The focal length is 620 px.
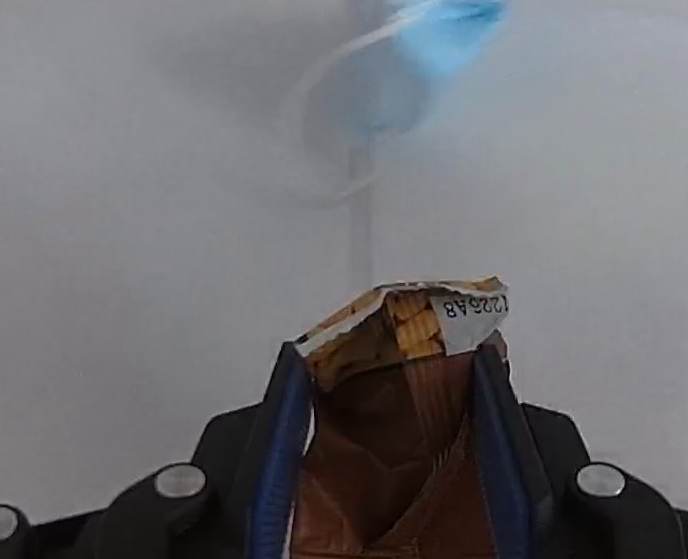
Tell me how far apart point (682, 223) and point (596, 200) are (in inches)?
1.79

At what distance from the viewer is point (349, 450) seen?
11.3 centimetres

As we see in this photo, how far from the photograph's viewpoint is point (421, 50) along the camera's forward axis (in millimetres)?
215

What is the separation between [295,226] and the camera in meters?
0.24

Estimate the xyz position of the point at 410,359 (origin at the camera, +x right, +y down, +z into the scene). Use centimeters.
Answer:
(1.2, 1.5, 11.4)

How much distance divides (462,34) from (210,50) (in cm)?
11.1

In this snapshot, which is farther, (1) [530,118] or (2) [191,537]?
(1) [530,118]

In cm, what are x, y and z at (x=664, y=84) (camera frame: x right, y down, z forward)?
(16.2, -9.6, 27.2)

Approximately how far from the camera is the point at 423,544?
108 mm

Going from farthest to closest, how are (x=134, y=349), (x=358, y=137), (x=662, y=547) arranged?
(x=358, y=137), (x=134, y=349), (x=662, y=547)

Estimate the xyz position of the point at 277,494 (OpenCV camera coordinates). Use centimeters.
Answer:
(-1.0, 3.1, 8.5)

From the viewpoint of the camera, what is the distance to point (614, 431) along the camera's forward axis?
22.2 cm

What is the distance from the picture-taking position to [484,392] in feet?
0.33

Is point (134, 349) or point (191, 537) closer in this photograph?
point (191, 537)

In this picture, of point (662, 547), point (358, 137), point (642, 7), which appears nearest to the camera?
point (662, 547)

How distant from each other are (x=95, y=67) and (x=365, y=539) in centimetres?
23.4

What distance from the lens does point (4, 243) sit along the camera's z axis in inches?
8.94

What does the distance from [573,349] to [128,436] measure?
0.17 m

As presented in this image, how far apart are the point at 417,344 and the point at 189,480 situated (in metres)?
0.05

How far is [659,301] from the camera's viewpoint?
0.782ft

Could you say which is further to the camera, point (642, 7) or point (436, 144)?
point (642, 7)

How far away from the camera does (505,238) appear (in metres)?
0.24
